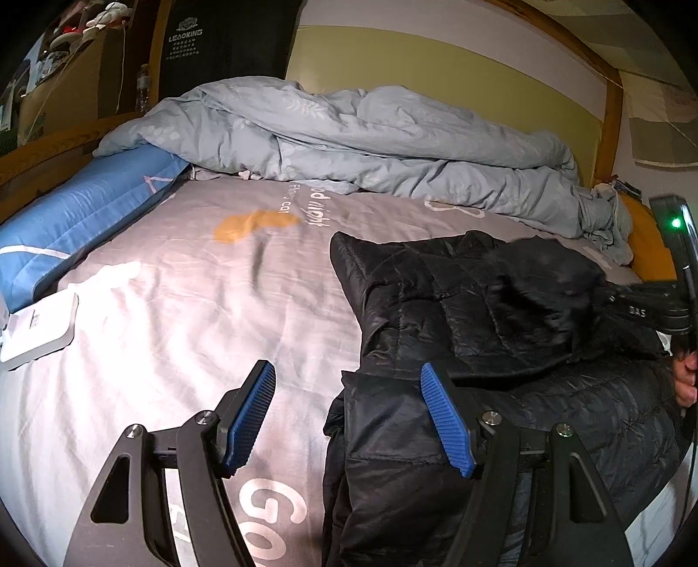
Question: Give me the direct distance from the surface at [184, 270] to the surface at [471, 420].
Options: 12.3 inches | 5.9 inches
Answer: 12.3 inches

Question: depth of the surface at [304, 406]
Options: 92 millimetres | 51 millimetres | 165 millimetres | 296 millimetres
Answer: 165 millimetres

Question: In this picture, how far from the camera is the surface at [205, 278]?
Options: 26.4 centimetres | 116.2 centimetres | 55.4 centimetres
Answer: 26.4 centimetres

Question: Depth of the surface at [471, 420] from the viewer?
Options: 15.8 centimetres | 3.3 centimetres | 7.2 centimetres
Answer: 7.2 centimetres

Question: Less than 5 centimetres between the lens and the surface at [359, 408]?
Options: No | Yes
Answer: No

